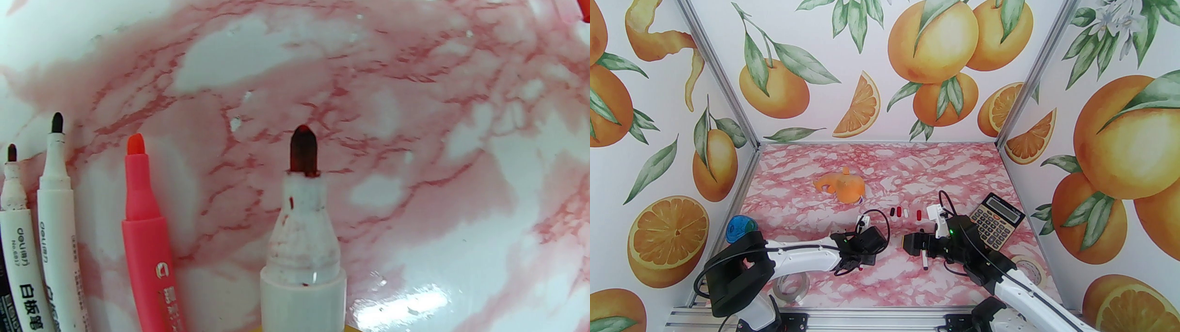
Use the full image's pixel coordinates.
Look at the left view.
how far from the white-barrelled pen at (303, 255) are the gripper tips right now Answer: 54mm.
